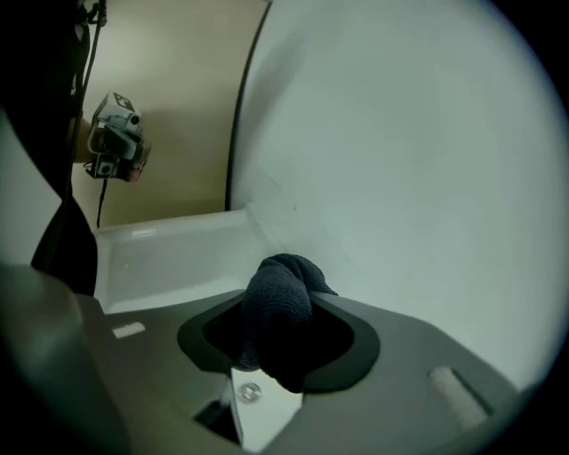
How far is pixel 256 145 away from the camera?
411 mm

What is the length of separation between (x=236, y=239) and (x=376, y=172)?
367mm

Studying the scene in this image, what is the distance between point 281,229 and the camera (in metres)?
0.36

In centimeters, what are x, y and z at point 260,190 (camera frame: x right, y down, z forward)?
(-6.0, -10.7, 41.8)

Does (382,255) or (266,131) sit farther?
(266,131)

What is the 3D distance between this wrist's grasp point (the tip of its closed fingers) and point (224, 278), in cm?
24.5

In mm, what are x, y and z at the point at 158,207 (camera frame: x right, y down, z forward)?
(-572, -79, 506)

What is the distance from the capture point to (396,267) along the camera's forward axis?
0.15m

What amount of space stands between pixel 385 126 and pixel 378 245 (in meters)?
0.17

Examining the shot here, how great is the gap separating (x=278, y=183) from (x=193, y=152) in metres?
0.45

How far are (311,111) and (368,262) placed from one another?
1.016 ft

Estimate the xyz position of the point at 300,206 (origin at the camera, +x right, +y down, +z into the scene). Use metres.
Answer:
(0.046, -0.039, 0.296)

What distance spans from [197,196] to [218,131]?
319 millimetres

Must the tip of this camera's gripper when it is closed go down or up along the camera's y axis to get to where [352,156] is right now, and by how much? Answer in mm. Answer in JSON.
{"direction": "up", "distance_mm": 161}

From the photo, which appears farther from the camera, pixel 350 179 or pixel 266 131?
pixel 266 131

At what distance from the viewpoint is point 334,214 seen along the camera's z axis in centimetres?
23.0

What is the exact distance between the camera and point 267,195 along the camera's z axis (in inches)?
15.53

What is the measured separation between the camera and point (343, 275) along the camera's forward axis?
22.5 centimetres

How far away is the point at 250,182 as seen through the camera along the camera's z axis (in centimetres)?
47.1

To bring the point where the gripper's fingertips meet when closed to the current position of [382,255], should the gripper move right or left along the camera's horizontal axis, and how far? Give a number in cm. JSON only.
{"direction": "right", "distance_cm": 16.1}

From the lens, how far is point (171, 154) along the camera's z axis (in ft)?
1.42

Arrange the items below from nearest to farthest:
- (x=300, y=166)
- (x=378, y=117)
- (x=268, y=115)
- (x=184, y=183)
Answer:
(x=378, y=117)
(x=300, y=166)
(x=268, y=115)
(x=184, y=183)

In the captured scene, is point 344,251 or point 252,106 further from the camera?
point 252,106

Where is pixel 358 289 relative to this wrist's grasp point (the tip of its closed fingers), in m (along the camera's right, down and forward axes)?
(0.145, 0.061, 0.095)

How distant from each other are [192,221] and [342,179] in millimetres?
409

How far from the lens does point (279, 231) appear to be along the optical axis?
0.37 meters

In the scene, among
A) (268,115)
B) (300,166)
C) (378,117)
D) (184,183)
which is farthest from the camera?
(184,183)
